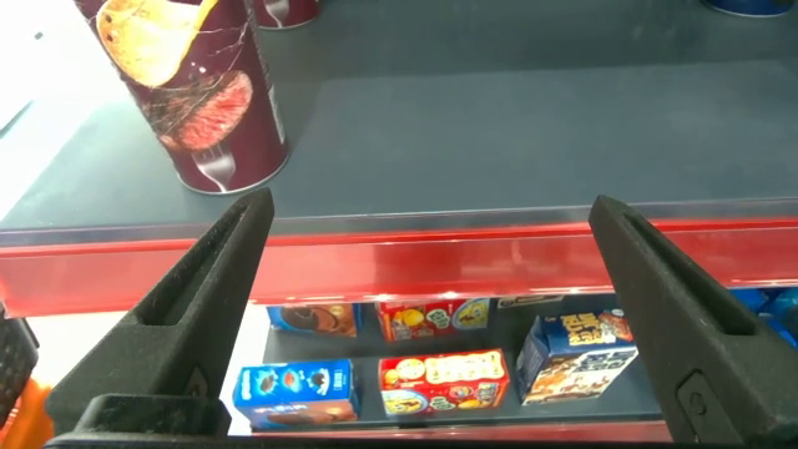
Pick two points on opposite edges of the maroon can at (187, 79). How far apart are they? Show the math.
Real span ≈ 6.4 cm
Endpoints: (139, 108), (253, 41)
Span in pixels = √((253 − 139)² + (108 − 41)²) = 132 px
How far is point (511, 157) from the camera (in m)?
0.237
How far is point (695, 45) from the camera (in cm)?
31.0
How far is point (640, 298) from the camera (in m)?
0.099
